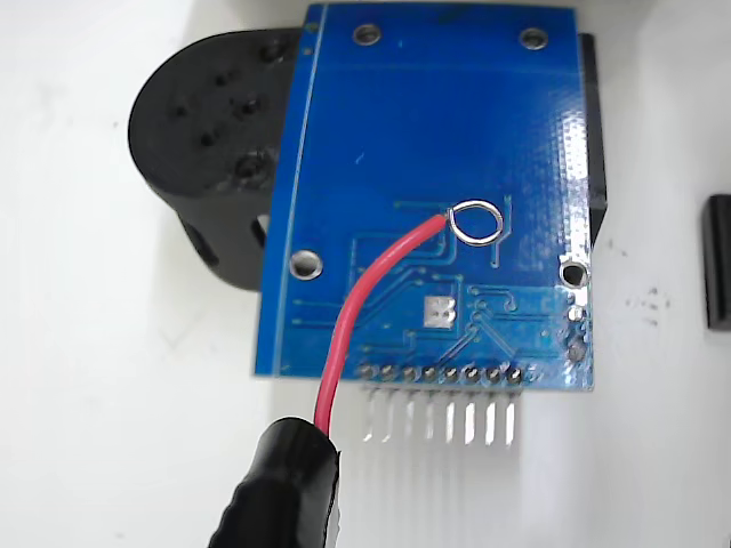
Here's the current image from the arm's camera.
Euclidean distance point (423,484) to point (666,271) (meters) = 0.110
camera range to point (666,271) (meters) = 0.258
distance from point (94,428) to point (673,22) (meters) = 0.282
d(point (691,166), point (554,481)) (meters) = 0.126
estimated depth of point (660,322) (meters) = 0.252
point (554,481) z-depth (meters) = 0.239
point (423,484) distance from lens (meters) = 0.245
